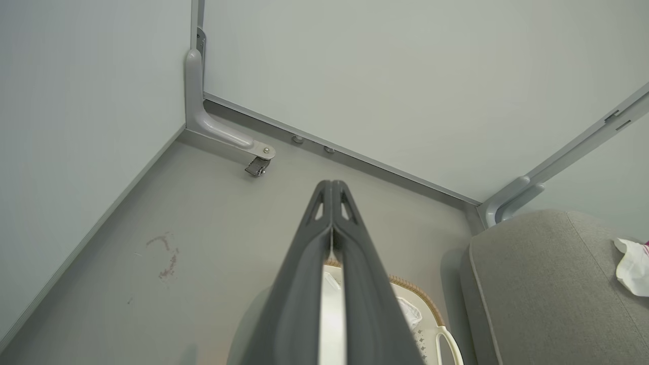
From the camera's point of view, is point (345, 138) or point (107, 325) farther away?
Answer: I think point (345, 138).
How far off is point (425, 343) from whoever took this picture in inches?
Answer: Maybe 16.0 inches.
Tell me how far it is between point (107, 325) and point (425, 343). Measure in inches.
Answer: approx 19.9 inches
What distance separates point (150, 134) from the camera in inches?
Answer: Roughly 16.9 inches.
dist point (387, 224) to point (525, 174) in inches?
Answer: Approximately 17.5 inches.
what's the real distance point (429, 348) to point (150, 134)
Measure in inches.
Answer: About 23.6 inches.
